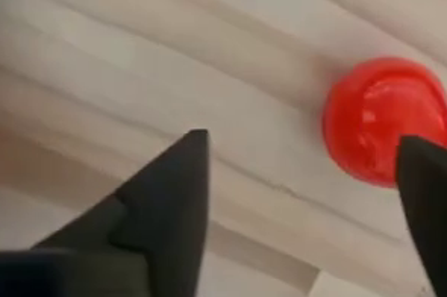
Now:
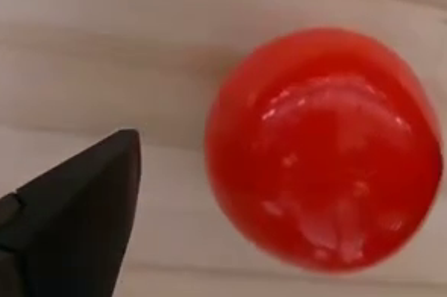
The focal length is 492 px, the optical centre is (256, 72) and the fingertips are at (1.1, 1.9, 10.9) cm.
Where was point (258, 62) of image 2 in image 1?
[364, 67]
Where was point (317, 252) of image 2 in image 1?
[377, 167]
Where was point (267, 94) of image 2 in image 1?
[368, 84]
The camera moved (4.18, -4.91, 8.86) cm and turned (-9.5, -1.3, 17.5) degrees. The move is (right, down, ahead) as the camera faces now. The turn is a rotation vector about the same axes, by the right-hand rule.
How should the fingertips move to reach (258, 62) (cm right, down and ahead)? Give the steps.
Match in image 1: (364, 67)
Lens distortion: small
Without the rotation = (364, 67) rotated by (9.5, 1.3, -17.5) degrees = (359, -50)
Shift in y = -50 - 62 = -112 px
Pixels from centre = -50 - 72 = -122 px
Depth = (focal length * move down - pixels from centre * move ahead) / shift = (492 * (-4.91) - (-122) * 8.86) / (-112) = (-2415.72 - (-1080.92)) / (-112) = -1334.8 / (-112) = 11.9 cm
Right of the camera = (x - centre x) * depth / focal length = (258 - 256) * 11.9 / 492 = 0.0 cm
Down from the camera = (y - centre y) * depth / focal length = (62 - 72) * 11.9 / 492 = -0.2 cm
From the fingertips = (right, down, depth) - fingertips = (0.0, -0.2, 11.9) - (1.1, 1.9, 10.9) = (-1.1, -2.1, 1.0) cm
Between the fingers? no
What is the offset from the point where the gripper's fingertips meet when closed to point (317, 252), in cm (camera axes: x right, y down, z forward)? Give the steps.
Match in image 1: (377, 167)
Lens distortion: small
Without the rotation = (377, 167) rotated by (9.5, 1.3, -17.5) degrees = (398, 44)
Shift in y = 44 - 252 = -208 px
Pixels from centre = 44 - 72 = -28 px
Depth = (focal length * move down - pixels from centre * move ahead) / shift = (492 * (-4.91) - (-28) * 8.86) / (-208) = (-2415.72 - (-248.08)) / (-208) = -2167.64 / (-208) = 10.4 cm
Right of the camera = (x - centre x) * depth / focal length = (317 - 256) * 10.4 / 492 = 1.3 cm
Down from the camera = (y - centre y) * depth / focal length = (252 - 72) * 10.4 / 492 = 3.8 cm
From the fingertips = (right, down, depth) - fingertips = (1.3, 3.8, 10.4) - (1.1, 1.9, 10.9) = (0.2, 1.9, -0.5) cm
Between the fingers? maybe
